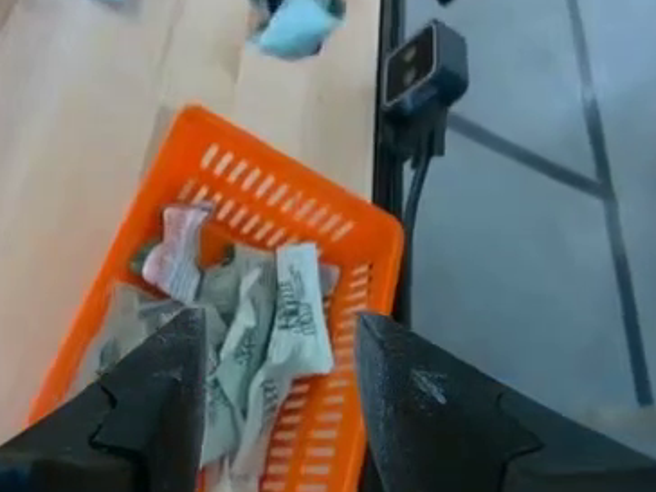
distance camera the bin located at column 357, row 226 0.260 m
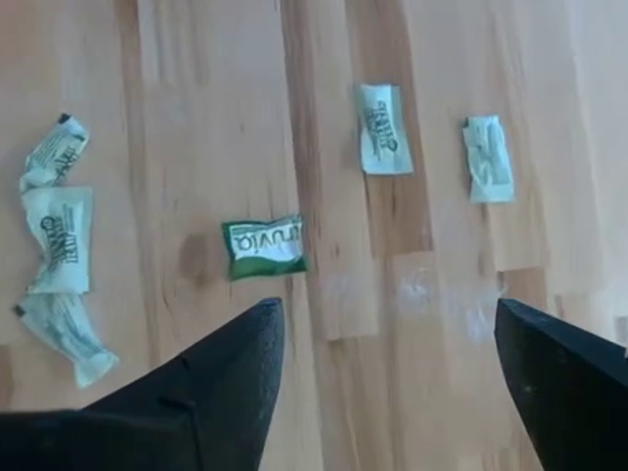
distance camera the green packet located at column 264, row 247 0.273 m
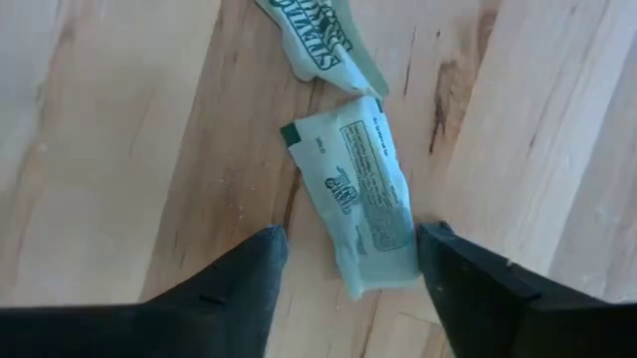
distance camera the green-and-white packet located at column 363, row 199 0.105 m
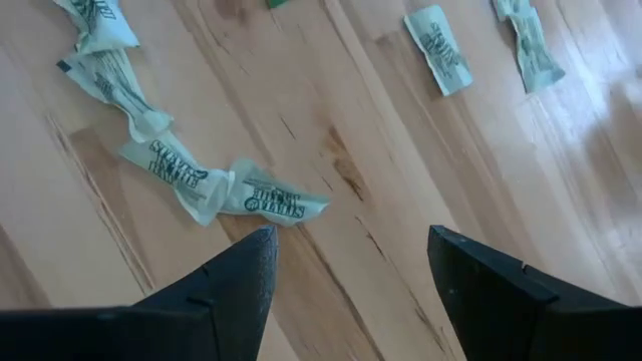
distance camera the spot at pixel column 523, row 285 0.065 m
